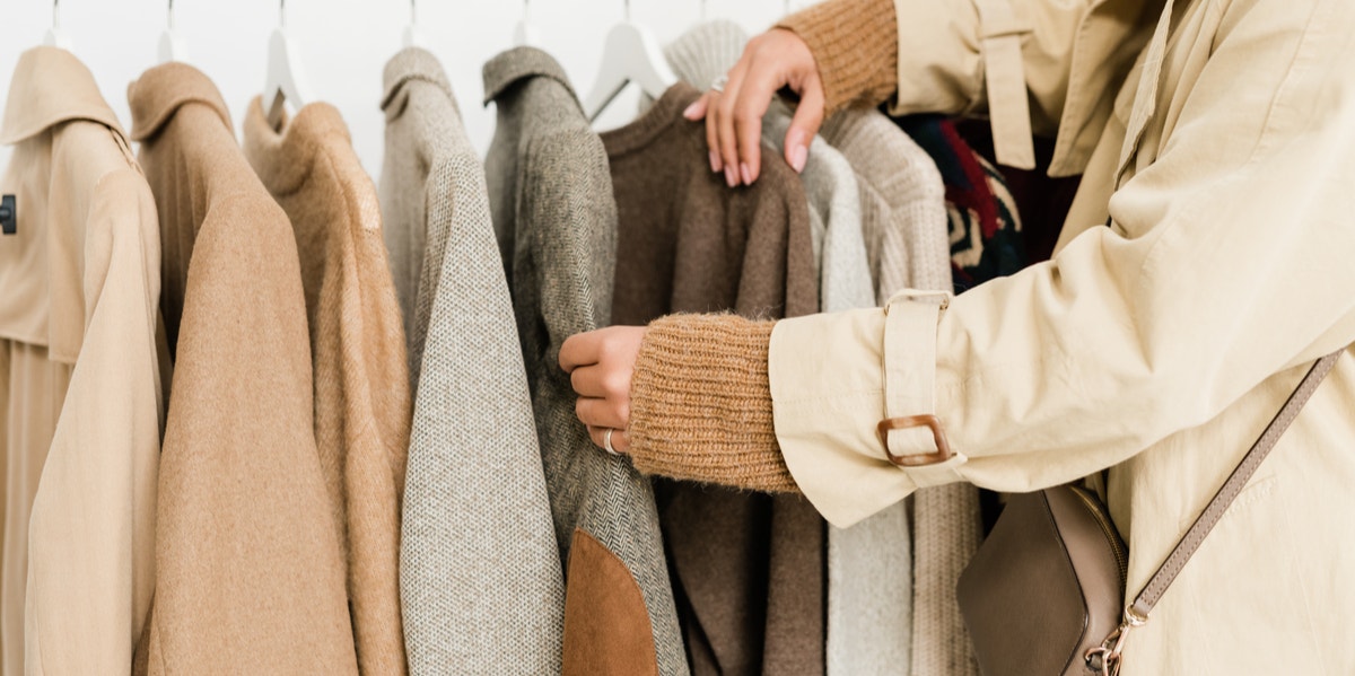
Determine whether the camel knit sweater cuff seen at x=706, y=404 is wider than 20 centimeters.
No
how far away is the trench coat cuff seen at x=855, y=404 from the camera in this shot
78.4 centimeters
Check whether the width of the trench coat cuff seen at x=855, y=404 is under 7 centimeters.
No
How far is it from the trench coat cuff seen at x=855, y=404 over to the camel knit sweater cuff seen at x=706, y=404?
9.2 centimeters
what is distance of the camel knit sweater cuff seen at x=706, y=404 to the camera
81.8 centimeters
